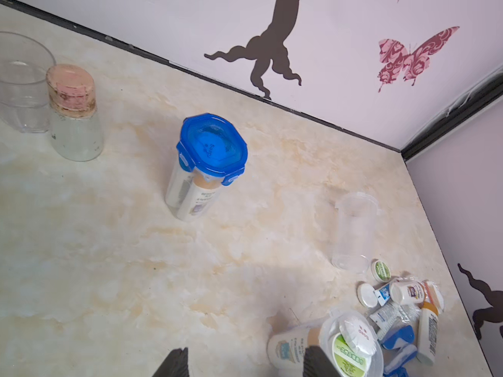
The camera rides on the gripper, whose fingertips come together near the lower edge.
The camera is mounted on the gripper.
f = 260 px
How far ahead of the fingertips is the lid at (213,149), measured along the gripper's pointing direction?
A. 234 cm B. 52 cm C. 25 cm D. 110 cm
C
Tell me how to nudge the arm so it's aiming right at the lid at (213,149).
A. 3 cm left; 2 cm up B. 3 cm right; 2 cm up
A
